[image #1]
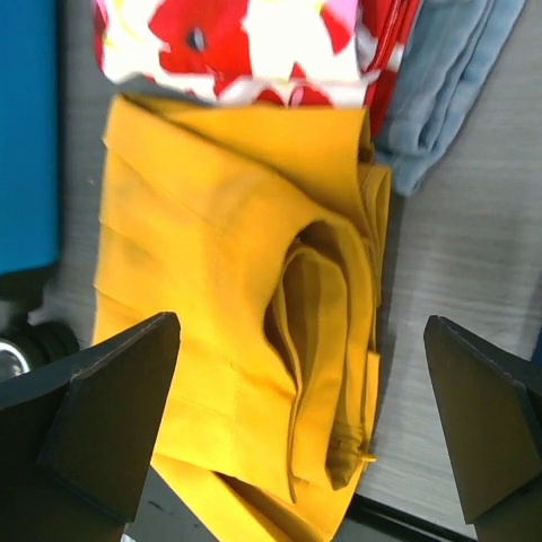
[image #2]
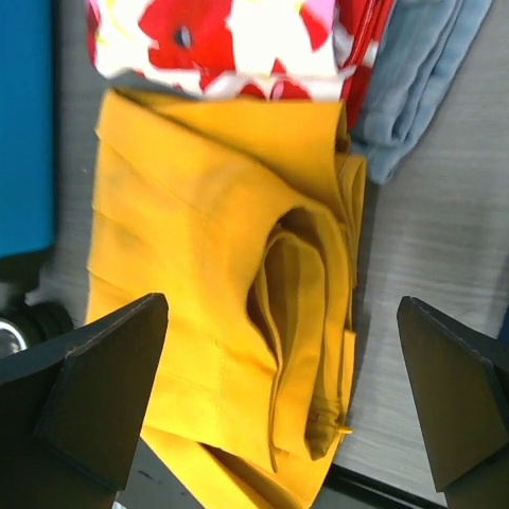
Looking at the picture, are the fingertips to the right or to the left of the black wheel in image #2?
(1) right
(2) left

1

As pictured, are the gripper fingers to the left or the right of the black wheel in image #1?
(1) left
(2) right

2

